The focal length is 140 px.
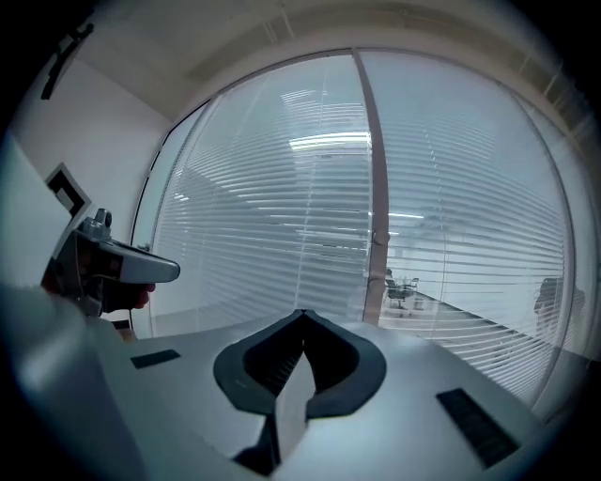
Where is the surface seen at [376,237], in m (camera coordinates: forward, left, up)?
(0.271, -0.152, 0.003)

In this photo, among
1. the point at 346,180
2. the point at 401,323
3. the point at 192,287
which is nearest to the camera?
the point at 401,323

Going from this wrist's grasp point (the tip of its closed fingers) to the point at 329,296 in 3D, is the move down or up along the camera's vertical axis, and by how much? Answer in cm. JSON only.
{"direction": "down", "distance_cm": 7.5}

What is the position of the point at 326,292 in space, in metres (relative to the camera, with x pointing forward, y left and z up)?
(0.304, -0.055, -0.121)

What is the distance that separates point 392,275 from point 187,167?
3.362ft

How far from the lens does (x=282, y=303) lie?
33.2 centimetres

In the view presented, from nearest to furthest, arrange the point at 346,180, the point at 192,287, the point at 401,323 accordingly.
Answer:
the point at 401,323
the point at 346,180
the point at 192,287

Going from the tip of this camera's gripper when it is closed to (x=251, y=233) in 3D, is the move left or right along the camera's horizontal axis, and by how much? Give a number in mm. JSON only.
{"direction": "left", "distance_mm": 139}

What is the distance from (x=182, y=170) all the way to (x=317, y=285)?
946 mm

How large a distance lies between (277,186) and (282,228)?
13.0cm

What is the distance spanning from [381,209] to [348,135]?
0.24m

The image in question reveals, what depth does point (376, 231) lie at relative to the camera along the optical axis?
27.3cm

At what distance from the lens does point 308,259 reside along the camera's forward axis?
0.33 m

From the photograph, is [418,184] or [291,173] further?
[291,173]

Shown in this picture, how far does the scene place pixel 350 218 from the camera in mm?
311

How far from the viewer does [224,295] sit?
1.285 ft

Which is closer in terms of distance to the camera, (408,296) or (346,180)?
(408,296)

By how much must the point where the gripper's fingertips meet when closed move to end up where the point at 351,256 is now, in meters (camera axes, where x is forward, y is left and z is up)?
(0.191, -0.115, 0.015)

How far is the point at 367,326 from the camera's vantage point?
25.5cm

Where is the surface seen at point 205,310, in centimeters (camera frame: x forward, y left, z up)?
(41.2, 33.9, -25.2)

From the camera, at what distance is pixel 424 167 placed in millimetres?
259

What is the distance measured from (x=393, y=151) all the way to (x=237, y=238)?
0.50m

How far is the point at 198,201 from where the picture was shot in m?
0.52

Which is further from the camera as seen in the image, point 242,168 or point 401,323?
point 242,168

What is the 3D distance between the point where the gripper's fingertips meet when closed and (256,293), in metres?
0.29

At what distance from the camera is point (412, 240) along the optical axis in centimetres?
25.2

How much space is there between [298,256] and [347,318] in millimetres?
181
